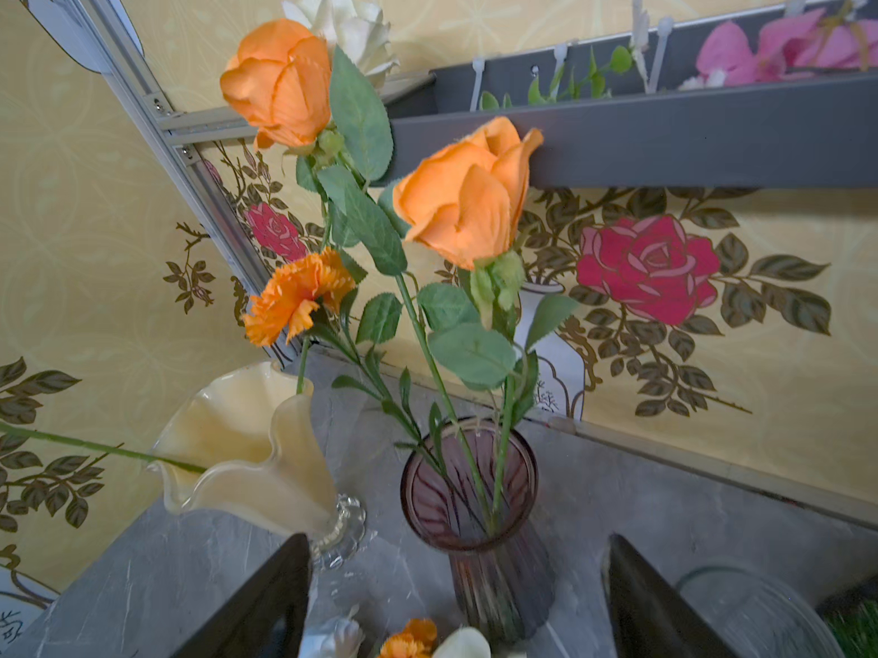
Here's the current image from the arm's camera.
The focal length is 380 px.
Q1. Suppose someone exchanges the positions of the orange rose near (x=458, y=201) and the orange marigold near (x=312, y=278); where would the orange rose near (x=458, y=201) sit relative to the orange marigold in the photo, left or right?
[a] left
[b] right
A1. a

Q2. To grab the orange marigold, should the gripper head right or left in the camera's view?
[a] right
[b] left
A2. b

